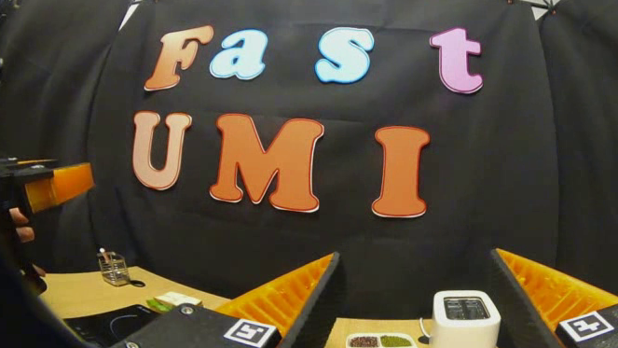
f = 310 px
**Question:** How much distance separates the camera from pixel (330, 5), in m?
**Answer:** About 1.082 m from the camera.

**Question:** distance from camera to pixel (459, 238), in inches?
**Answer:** The depth is 34.3 in.

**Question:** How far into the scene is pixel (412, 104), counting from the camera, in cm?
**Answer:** The depth is 94.9 cm.

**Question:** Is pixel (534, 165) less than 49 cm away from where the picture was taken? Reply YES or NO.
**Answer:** NO

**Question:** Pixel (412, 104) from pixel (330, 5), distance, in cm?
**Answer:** Somewhere around 62.7 cm.

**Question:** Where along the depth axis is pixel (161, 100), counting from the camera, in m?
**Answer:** I'd estimate 1.125 m.

